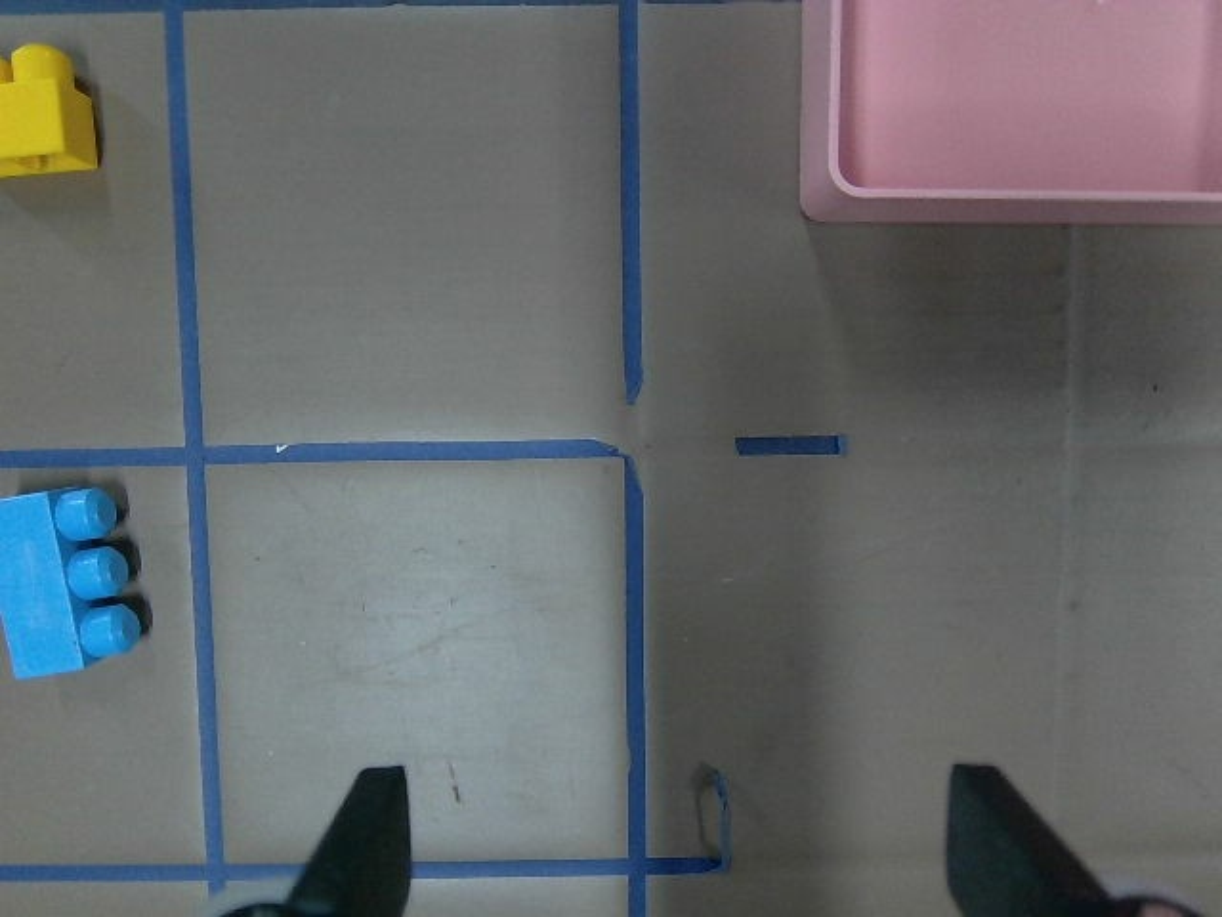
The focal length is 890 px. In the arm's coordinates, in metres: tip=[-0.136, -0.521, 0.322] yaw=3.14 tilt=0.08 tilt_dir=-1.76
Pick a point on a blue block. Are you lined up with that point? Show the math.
Blue block: pixel (62, 577)
Going straight down, the gripper lands at: (635, 545)
Error right in the picture ~ -0.299 m
Error up in the picture ~ -0.005 m
Picture right, in the arm's axes = (cos(yaw), sin(yaw)) = (cos(3.14), sin(3.14)) = (-1.000, 0.002)
Picture up, in the arm's axes = (-sin(yaw), cos(yaw)) = (-0.002, -1.000)
Move = error right * picture right + error up * picture up = -0.299 * (-1.000, 0.002) + (-0.005) * (-0.002, -1.000) = (0.299, 0.004) m
Goal = tip + move = (-0.136, -0.521) + (0.299, 0.004) = (0.163, -0.517) m
Distance to move = sqrt(0.299**2 + 0.004**2) = 0.299 m
Lined up (within 0.02 m)? 0.299 >= 0.02, so no
